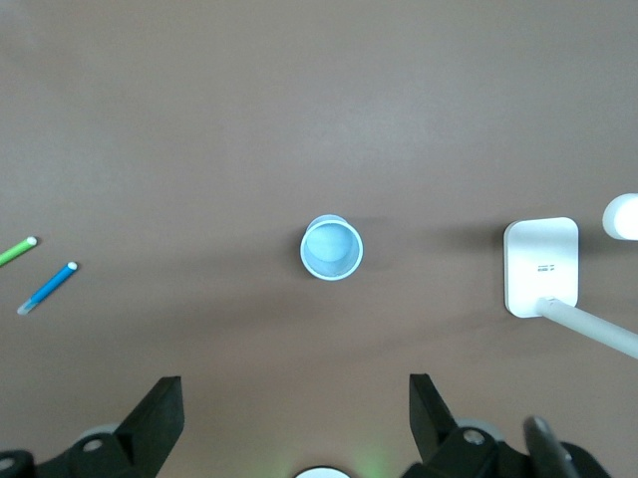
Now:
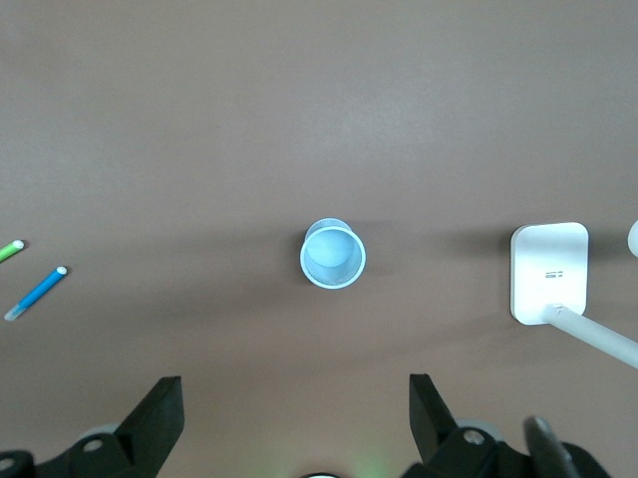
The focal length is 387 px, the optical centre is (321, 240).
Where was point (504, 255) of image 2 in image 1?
[498, 249]
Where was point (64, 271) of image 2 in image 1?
[74, 266]
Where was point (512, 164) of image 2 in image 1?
[503, 162]
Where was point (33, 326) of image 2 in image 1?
[43, 320]
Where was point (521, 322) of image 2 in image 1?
[516, 314]
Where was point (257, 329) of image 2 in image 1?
[259, 322]
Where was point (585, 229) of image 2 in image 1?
[575, 224]
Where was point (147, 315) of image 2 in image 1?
[153, 309]
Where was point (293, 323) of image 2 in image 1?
[294, 316]
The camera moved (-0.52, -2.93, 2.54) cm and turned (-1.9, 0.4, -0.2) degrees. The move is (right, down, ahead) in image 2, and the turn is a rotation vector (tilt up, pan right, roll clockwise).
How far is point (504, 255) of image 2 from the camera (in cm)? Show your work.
In image 1: (498, 249)
Lens distortion: small
Corrected for the turn = (498, 249) rotated by (1.9, -0.4, 0.2) degrees = (495, 237)
Disparity in y = 237 - 255 = -18 px
Pixels from centre = 237 - 240 = -3 px
Depth = (focal length · move down - pixels from centre · move ahead) / disparity = (387 · (-2.93) - (-3) · 2.54) / (-18) = (-1133.91 - (-7.62)) / (-18) = -1126.29 / (-18) = 62.6 cm
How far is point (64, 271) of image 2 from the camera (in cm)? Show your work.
In image 1: (74, 266)
Lens distortion: small
Corrected for the turn = (74, 266) rotated by (1.9, -0.4, 0.2) degrees = (71, 252)
Disparity in y = 252 - 271 = -19 px
Pixels from centre = 252 - 240 = 12 px
Depth = (focal length · move down - pixels from centre · move ahead) / disparity = (387 · (-2.93) - 12 · 2.54) / (-19) = (-1133.91 - 30.48) / (-19) = -1164.39 / (-19) = 61.3 cm
